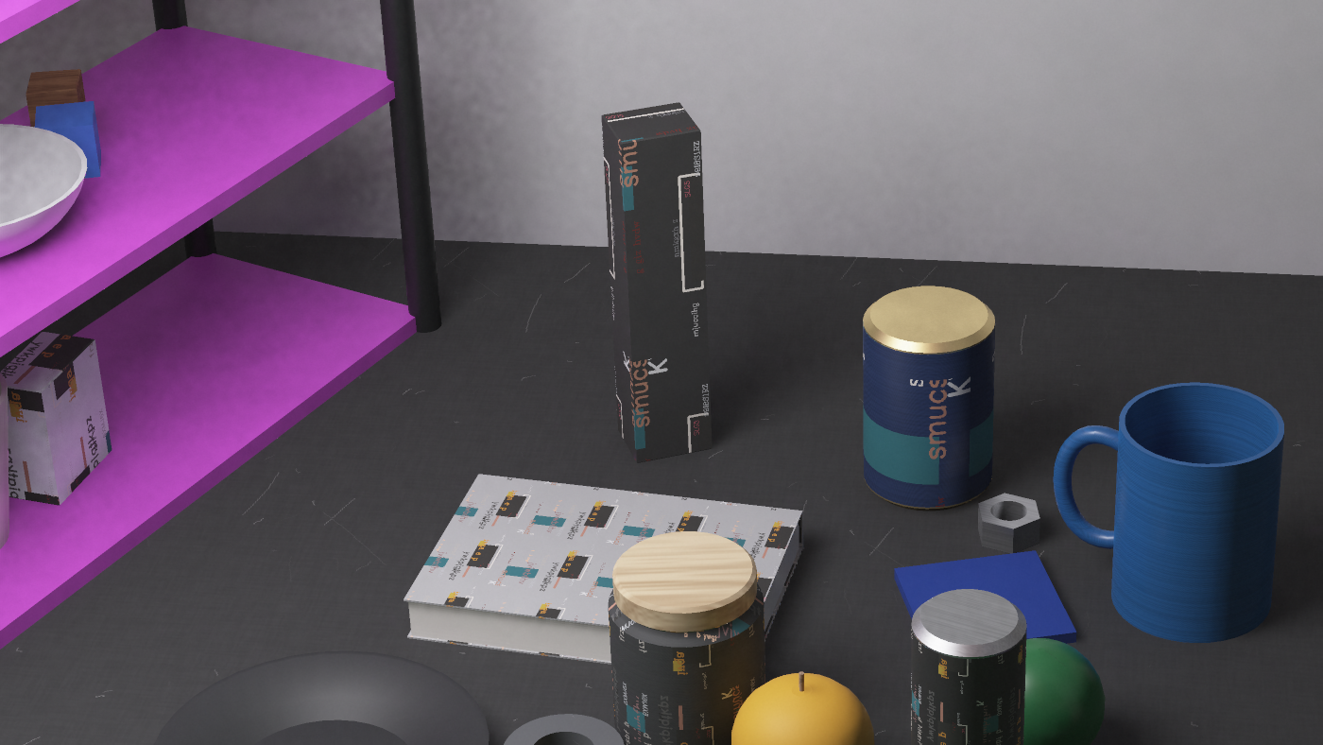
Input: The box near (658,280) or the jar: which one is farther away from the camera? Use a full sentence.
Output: As for the box near (658,280) and the jar, the farther away is the box.
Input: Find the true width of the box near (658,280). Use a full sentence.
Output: The width of the box near (658,280) is 0.05 metres.
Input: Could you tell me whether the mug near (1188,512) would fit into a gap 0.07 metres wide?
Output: No
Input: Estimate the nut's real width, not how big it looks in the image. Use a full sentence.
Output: The width of the nut is 0.03 metres.
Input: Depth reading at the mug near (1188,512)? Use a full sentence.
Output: The mug near (1188,512) lies at roughly 1.54 metres from the camera.
